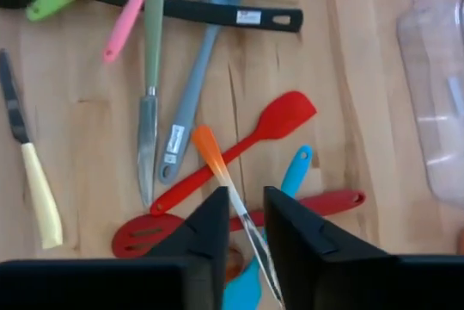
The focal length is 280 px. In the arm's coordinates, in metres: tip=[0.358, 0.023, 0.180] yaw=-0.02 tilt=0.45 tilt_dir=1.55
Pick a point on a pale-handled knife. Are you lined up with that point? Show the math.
Pale-handled knife: at (144, 177)
Spot straight below the gripper: (233, 186)
Gap right in the picture ≈ -0.094 m
Gap up in the picture ≈ 0.009 m
Picture right, in the arm's axes = (cos(yaw), sin(yaw)) = (cos(-0.02), sin(-0.02)) = (1.000, -0.020)
Picture up, in the arm's axes = (-sin(yaw), cos(yaw)) = (0.020, 1.000)
Move = gap right × picture right + gap up × picture up = -0.094 × (1.000, -0.020) + 0.009 × (0.020, 1.000) = (-0.094, 0.011) m
Goal = tip + move = (0.358, 0.023) + (-0.094, 0.011) = (0.264, 0.034) m
Distance to move = √((-0.094)² + 0.011²) = 0.095 m
Lined up (within 0.02 m)? 0.095 ≥ 0.02, so no
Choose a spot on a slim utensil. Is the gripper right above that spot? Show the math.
Slim utensil: at (47, 215)
Spot straight below the gripper: (233, 186)
Gap right in the picture ≈ -0.190 m
Gap up in the picture ≈ -0.030 m
Picture right, in the arm's axes = (cos(yaw), sin(yaw)) = (cos(-0.02), sin(-0.02)) = (1.000, -0.020)
Picture up, in the arm's axes = (-sin(yaw), cos(yaw)) = (0.020, 1.000)
Move = gap right × picture right + gap up × picture up = -0.190 × (1.000, -0.020) + (-0.030) × (0.020, 1.000) = (-0.191, -0.026) m
Goal = tip + move = (0.358, 0.023) + (-0.191, -0.026) = (0.167, -0.003) m
Distance to move = √((-0.191)² + (-0.026)²) = 0.193 m
Lined up (within 0.02 m)? 0.193 ≥ 0.02, so no
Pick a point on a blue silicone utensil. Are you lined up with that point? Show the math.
Blue silicone utensil: at (241, 292)
Spot straight below the gripper: (233, 186)
Gap right in the picture ≈ 0.009 m
Gap up in the picture ≈ -0.110 m
Picture right, in the arm's axes = (cos(yaw), sin(yaw)) = (cos(-0.02), sin(-0.02)) = (1.000, -0.020)
Picture up, in the arm's axes = (-sin(yaw), cos(yaw)) = (0.020, 1.000)
Move = gap right × picture right + gap up × picture up = 0.009 × (1.000, -0.020) + (-0.110) × (0.020, 1.000) = (0.007, -0.110) m
Goal = tip + move = (0.358, 0.023) + (0.007, -0.110) = (0.365, -0.087) m
Distance to move = √(0.007² + (-0.110)²) = 0.110 m
Lined up (within 0.02 m)? 0.110 ≥ 0.02, so no
